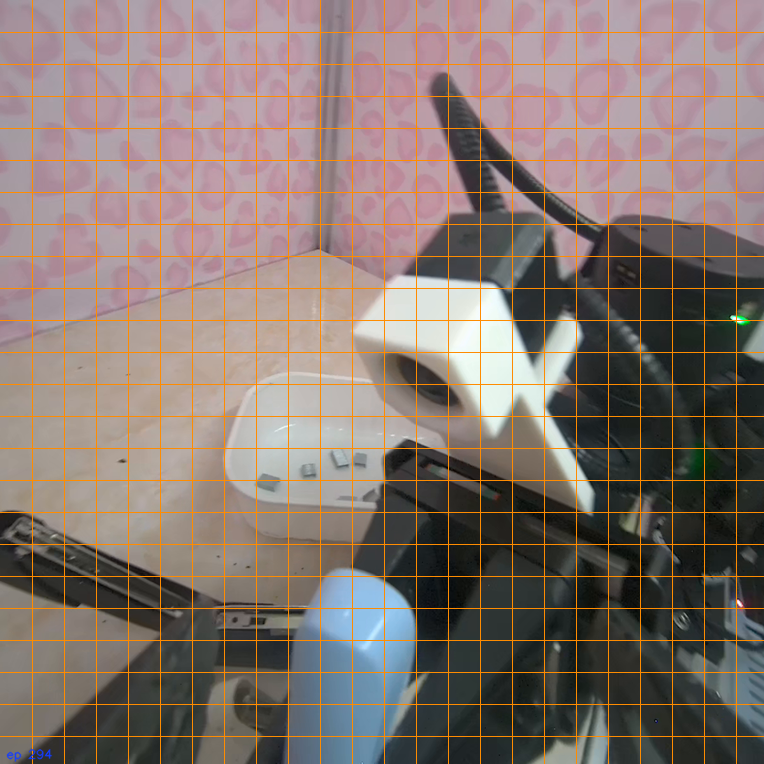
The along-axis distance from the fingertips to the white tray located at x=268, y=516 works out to 0.207 metres.
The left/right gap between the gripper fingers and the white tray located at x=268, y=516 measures 0.104 metres left.
